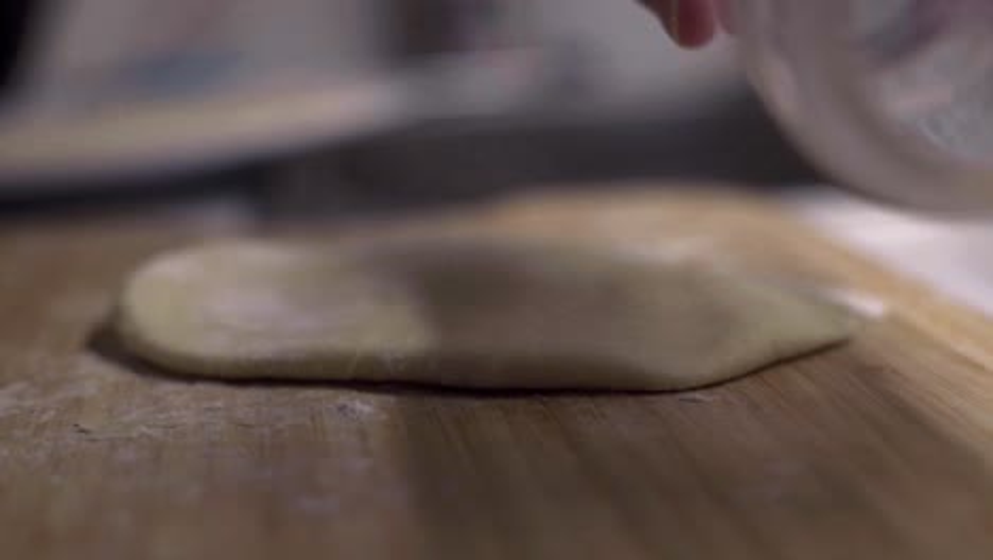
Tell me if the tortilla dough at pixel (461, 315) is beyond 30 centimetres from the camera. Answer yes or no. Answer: yes
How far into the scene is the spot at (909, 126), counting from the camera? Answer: roughly 34.4 centimetres
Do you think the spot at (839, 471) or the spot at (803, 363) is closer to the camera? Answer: the spot at (839, 471)
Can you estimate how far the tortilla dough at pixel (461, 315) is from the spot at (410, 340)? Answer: roughly 2.0 centimetres
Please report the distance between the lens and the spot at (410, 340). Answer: roughly 37.6 centimetres
